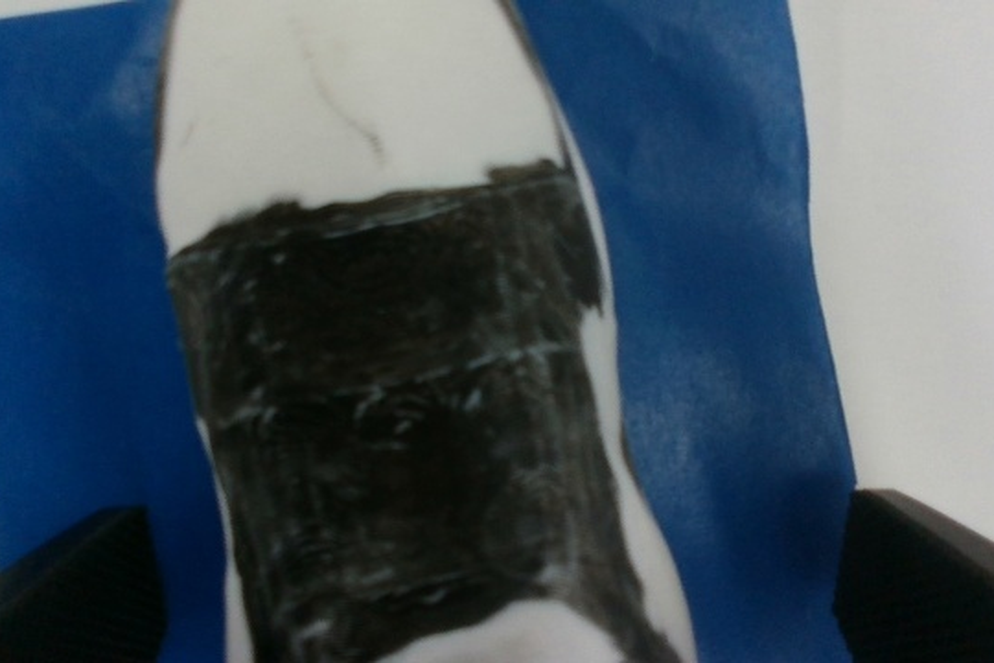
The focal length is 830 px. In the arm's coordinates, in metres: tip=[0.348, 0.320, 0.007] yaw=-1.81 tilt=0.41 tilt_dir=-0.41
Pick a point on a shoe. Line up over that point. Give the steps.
Shoe: pixel (389, 424)
Going straight down, the gripper lands at: (519, 560)
Offset right in the picture ≈ -0.017 m
Offset up in the picture ≈ 0.020 m
Picture right, in the arm's axes = (cos(yaw), sin(yaw)) = (cos(-1.81), sin(-1.81)) = (-0.237, -0.972)
Picture up, in the arm's axes = (-sin(yaw), cos(yaw)) = (0.972, -0.237)
Move = offset right · picture right + offset up · picture up = -0.017 · (-0.237, -0.972) + 0.020 · (0.972, -0.237) = (0.023, 0.012) m
New position = tip + move = (0.348, 0.320) + (0.023, 0.012) = (0.371, 0.332) m
Distance to move = √(0.023² + 0.012²) = 0.026 m
Lined up already (within 0.02 m)? 0.026 ≥ 0.02, so no
